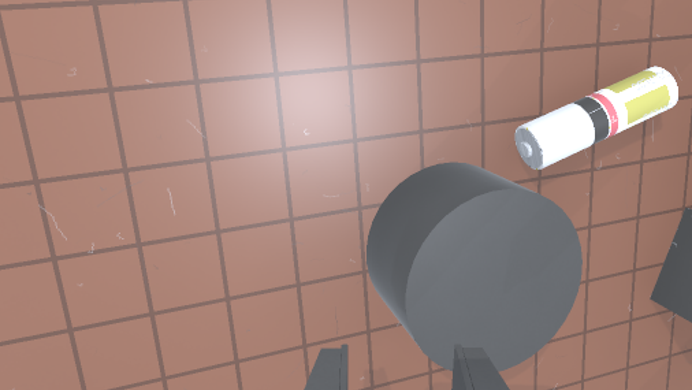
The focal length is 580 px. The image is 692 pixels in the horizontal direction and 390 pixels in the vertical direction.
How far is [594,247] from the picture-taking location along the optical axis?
0.196 m

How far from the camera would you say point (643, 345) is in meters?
0.216

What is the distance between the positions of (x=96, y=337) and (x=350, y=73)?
98mm

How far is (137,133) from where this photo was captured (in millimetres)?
145

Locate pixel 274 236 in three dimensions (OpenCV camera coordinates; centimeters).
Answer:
(-2.0, 1.1, 16.3)

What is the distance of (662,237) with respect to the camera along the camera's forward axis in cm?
20.4

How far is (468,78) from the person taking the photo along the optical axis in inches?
6.54

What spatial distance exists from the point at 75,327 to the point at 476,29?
0.446ft

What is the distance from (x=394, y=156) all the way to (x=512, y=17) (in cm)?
5.3

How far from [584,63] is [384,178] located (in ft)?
0.240

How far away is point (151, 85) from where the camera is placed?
0.469 ft

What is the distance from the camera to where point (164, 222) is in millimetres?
153

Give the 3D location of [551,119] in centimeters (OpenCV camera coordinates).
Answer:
(6.0, -2.2, 16.6)

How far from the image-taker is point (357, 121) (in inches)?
6.31
